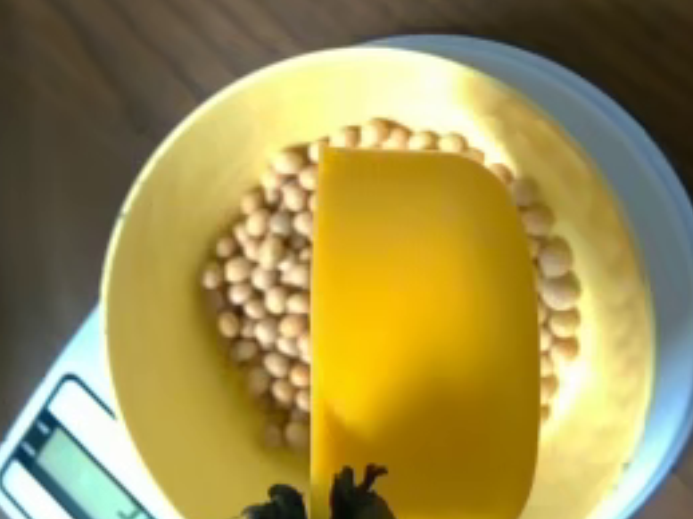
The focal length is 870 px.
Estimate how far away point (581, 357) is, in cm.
20.1
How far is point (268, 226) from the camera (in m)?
0.219
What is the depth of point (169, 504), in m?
0.196
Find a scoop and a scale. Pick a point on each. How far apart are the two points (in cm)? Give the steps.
Scoop: at (424, 274), depth ≈ 11.6 cm
Scale: at (73, 488), depth ≈ 28.0 cm
Gap in the image plane ≈ 11.5 cm
Depth gap = 28.0 - 11.6 = 16.4 cm
Straight-line distance = √(gap in the image plane² + depth gap²) = √(11.5² + 16.4²) = 20.0 cm
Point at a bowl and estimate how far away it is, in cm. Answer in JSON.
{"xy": [322, 89], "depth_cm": 19.2}
